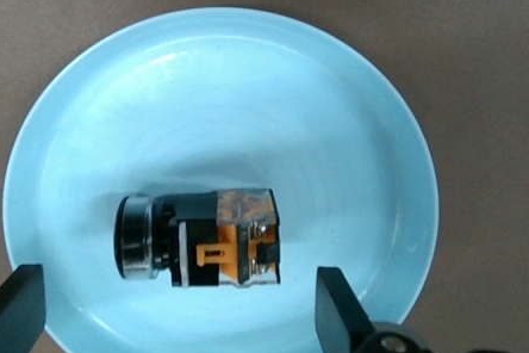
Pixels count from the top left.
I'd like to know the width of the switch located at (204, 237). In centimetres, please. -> 3.8 centimetres
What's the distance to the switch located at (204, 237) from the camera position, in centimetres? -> 18.0 centimetres
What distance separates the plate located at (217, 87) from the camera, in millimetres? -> 195 millimetres
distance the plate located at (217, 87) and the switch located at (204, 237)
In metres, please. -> 0.061 metres
